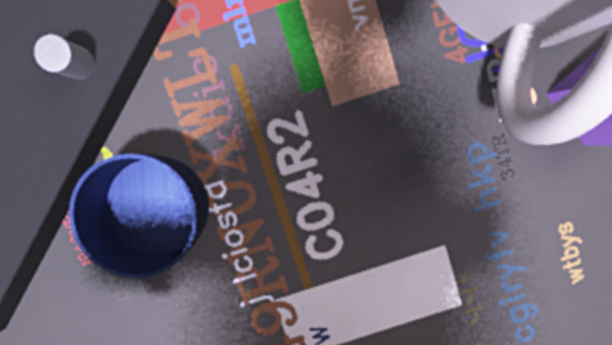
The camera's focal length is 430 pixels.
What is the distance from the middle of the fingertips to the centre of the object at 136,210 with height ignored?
5.7 cm
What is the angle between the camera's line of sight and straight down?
4°
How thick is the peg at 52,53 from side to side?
1.0 cm
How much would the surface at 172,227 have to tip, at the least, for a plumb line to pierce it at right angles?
0°
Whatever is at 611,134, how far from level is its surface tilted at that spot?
90°
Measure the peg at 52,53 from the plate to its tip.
1.5 cm
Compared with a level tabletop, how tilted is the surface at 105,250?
89°
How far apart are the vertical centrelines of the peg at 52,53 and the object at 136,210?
5.2 cm
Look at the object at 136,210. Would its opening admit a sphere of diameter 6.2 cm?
no
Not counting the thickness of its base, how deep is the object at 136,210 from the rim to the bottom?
2.3 cm
